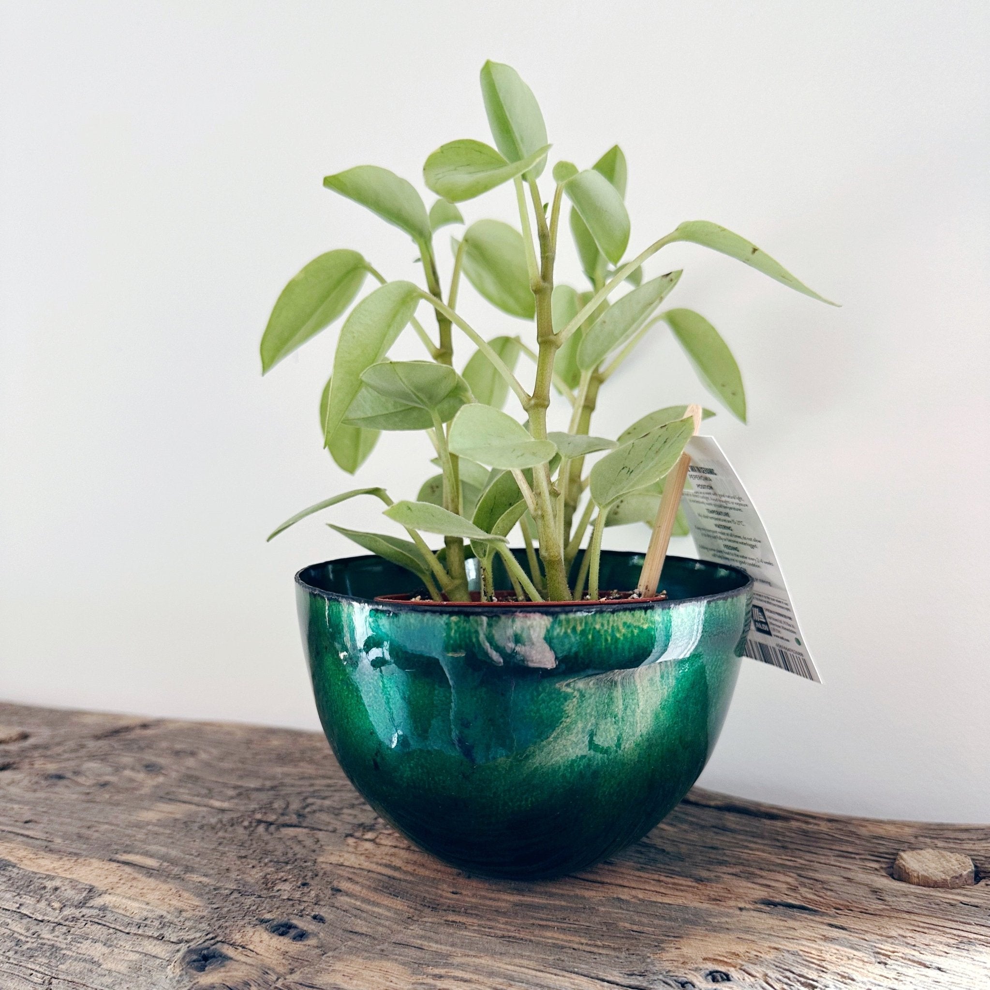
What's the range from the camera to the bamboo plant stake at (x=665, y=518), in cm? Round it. ~47 cm
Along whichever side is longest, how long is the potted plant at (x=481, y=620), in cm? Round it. ~27 cm
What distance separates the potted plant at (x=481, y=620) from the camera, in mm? ~412 mm
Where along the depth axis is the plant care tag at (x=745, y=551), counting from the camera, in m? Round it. ~0.49 m
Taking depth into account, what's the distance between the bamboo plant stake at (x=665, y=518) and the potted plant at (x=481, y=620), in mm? ~93 mm
